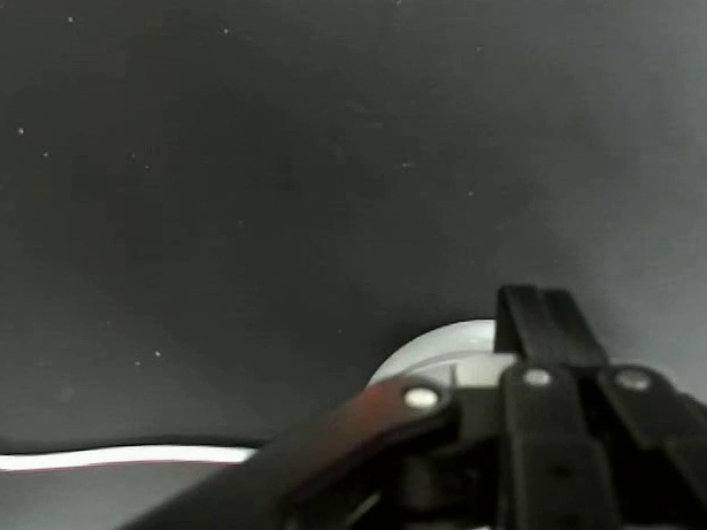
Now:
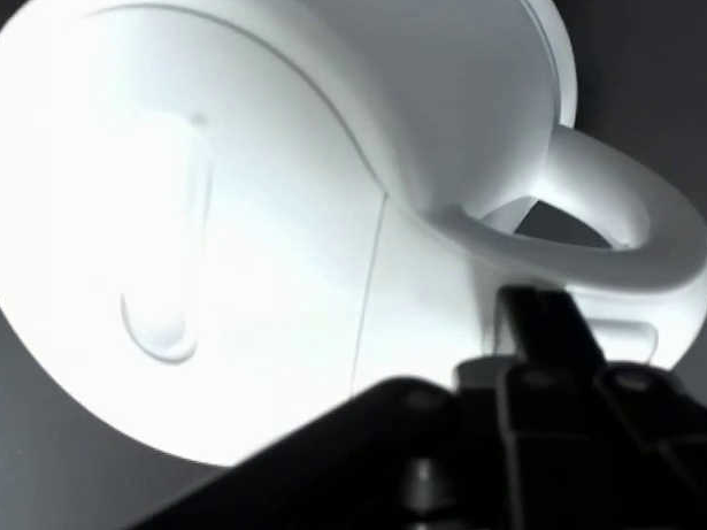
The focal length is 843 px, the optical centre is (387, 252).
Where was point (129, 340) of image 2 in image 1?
out of view
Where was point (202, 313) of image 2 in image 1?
out of view
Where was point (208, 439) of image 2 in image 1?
out of view
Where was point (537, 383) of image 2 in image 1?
on the gripper
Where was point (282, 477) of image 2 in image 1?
on the gripper
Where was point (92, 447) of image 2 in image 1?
out of view
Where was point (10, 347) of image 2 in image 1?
out of view
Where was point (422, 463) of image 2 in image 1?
on the gripper
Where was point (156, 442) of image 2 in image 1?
out of view
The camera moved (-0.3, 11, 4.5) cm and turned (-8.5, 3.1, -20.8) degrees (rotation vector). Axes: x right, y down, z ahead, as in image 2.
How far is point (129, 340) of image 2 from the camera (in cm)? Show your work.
Match in image 1: out of view, so can't triangulate
Estimated depth ≈ 20.4 cm
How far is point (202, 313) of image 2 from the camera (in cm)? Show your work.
Match in image 1: out of view, so can't triangulate
Estimated depth ≈ 19.3 cm
